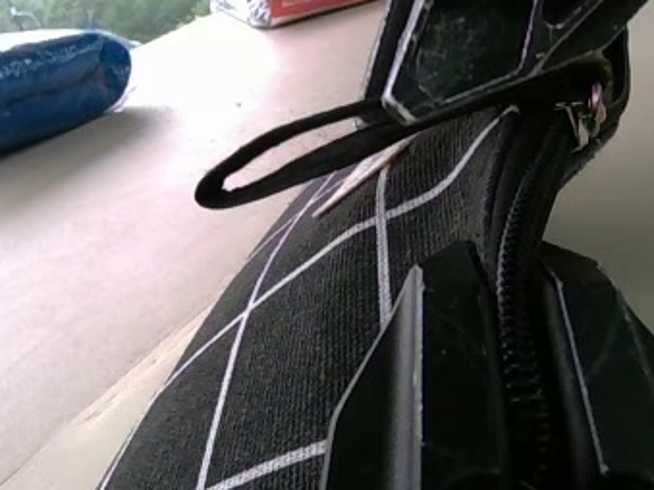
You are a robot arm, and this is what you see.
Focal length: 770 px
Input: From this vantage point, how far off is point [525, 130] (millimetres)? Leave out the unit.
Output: 98
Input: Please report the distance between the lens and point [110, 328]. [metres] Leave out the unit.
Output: 0.252
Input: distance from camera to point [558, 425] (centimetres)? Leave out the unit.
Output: 6.7
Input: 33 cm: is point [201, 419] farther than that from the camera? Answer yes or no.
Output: No.
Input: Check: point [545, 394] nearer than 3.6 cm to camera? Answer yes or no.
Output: No.
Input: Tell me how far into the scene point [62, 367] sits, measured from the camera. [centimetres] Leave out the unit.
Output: 24.0
